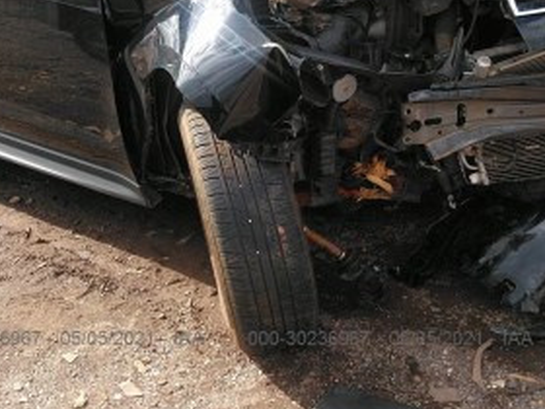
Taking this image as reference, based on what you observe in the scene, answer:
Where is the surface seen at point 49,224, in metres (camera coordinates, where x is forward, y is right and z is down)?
(3.99, -0.98, 0.09)

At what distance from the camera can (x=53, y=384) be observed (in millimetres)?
3010

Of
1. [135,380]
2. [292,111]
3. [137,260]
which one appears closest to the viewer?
[292,111]

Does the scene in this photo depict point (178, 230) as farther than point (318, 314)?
Yes

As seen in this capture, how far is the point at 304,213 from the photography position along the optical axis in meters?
3.54

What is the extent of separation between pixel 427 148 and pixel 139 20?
102 centimetres

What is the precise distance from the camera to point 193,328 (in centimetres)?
317

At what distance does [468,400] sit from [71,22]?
1.76m

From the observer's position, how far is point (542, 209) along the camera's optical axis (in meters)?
2.85

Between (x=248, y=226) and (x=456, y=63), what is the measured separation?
0.76 metres

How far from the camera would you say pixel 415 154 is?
2.80 metres

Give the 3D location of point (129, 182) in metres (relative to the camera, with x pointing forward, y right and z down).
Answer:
(3.19, -0.51, -0.08)

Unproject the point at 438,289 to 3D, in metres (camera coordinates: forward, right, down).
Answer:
(3.16, 0.56, 0.28)

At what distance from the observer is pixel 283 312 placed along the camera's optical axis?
109 inches

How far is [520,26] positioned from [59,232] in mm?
2248

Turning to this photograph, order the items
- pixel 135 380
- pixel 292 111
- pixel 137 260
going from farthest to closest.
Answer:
1. pixel 137 260
2. pixel 135 380
3. pixel 292 111

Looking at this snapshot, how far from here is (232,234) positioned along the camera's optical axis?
2.67 metres

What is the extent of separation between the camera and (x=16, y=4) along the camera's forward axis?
3.22 meters

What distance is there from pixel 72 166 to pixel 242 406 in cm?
118

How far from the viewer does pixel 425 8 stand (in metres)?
2.62

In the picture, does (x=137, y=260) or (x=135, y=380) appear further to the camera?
(x=137, y=260)

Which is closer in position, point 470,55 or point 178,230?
point 470,55

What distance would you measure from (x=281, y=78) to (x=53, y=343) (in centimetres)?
137
